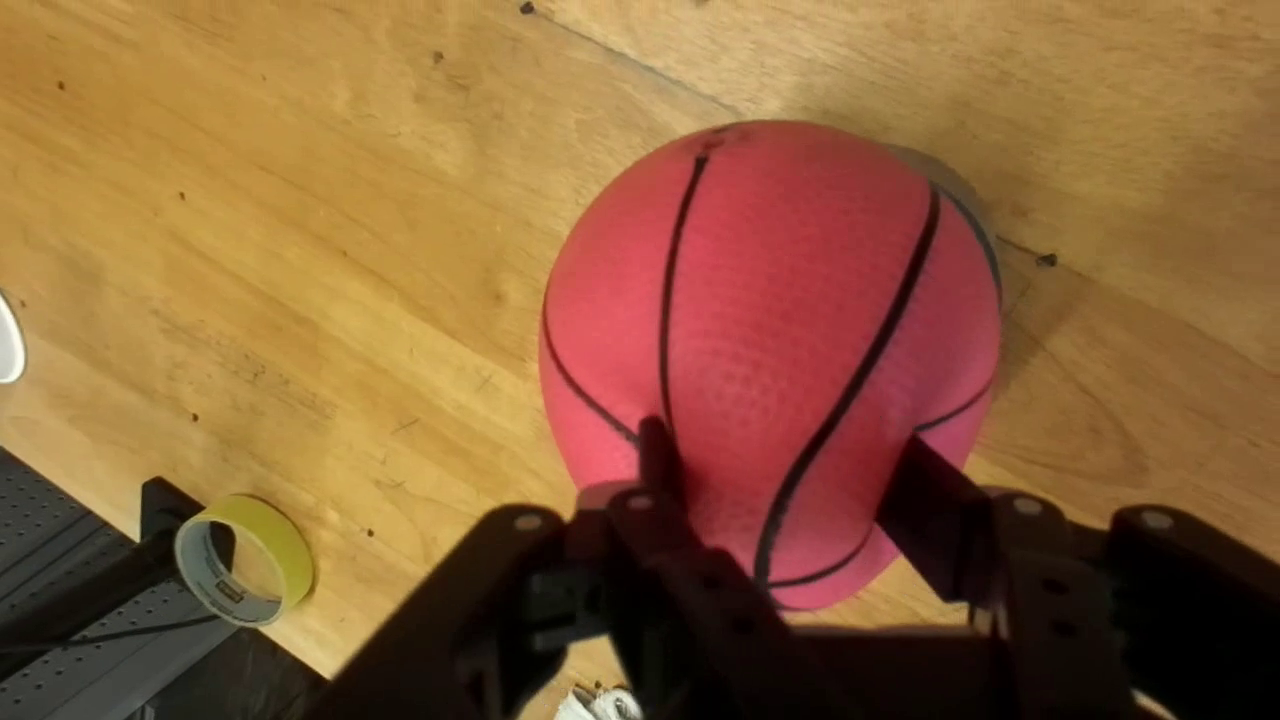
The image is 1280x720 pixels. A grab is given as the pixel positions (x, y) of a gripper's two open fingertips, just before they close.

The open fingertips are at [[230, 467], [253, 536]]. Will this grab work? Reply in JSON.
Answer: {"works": true}

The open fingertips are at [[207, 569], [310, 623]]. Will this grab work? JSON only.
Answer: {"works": false, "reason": "slips"}

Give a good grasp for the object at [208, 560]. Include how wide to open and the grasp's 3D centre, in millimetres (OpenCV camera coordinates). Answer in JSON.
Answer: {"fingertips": [[243, 493], [292, 614]], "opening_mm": 90, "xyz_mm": [-239, 122, 468]}

